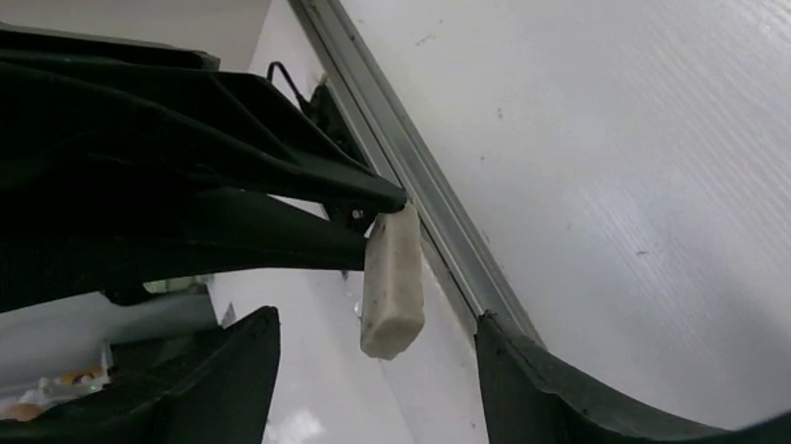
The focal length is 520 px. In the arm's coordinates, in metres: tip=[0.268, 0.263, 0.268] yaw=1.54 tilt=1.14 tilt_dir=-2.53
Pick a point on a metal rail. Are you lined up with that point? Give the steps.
Metal rail: pixel (419, 182)
Spot straight below the gripper: (376, 318)
Error right in the image ≈ -0.285 m, after correcting for the viewing angle (in raw pixels, the point is right of the landing spot)
Error up in the image ≈ 0.067 m
Image right, in the arm's axes = (cos(yaw), sin(yaw)) = (cos(1.54), sin(1.54)) = (0.031, 1.000)
Image up, in the arm's axes = (-sin(yaw), cos(yaw)) = (-1.000, 0.031)
Move = error right × image right + error up × image up = -0.285 × (0.031, 1.000) + 0.067 × (-1.000, 0.031) = (-0.076, -0.283) m
Goal = tip + move = (0.268, 0.263) + (-0.076, -0.283) = (0.192, -0.020) m
Distance to move = √((-0.076)² + (-0.283)²) = 0.293 m
Lined up (within 0.02 m)? 0.293 ≥ 0.02, so no
